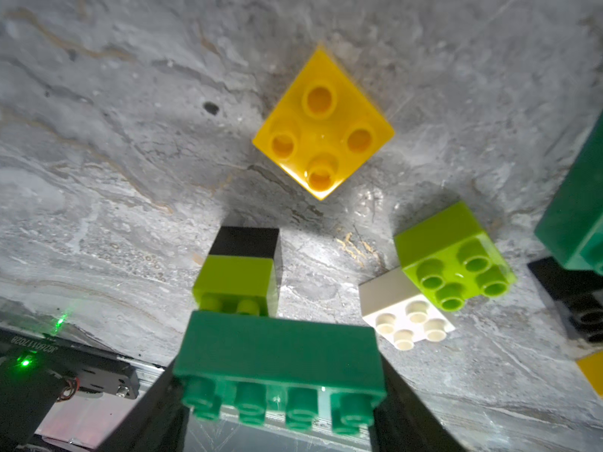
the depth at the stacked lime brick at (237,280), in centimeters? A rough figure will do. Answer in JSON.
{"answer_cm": 9}
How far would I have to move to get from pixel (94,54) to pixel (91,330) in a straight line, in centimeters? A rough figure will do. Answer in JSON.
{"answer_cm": 22}
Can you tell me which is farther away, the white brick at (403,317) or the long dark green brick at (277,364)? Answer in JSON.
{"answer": "white brick"}
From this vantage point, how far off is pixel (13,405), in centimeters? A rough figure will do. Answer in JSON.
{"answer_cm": 21}
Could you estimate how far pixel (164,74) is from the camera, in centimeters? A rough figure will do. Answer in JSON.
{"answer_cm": 9}
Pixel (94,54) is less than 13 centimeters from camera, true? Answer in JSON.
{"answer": true}
